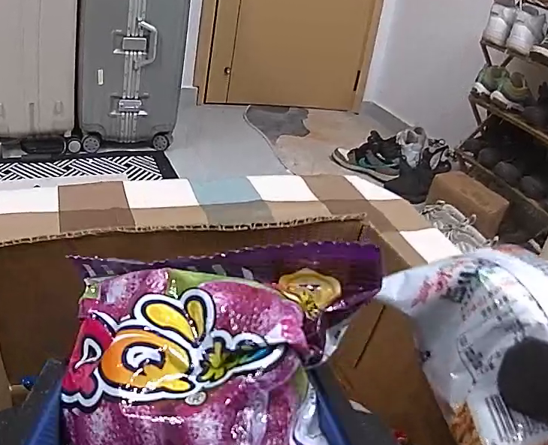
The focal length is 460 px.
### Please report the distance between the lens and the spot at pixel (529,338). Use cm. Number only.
11.1

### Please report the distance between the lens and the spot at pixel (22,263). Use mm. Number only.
176

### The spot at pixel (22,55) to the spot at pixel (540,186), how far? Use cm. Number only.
169.4

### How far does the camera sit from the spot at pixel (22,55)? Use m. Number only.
1.208

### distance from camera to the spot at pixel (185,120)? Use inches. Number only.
73.8

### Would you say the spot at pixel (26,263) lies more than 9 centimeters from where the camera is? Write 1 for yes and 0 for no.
1

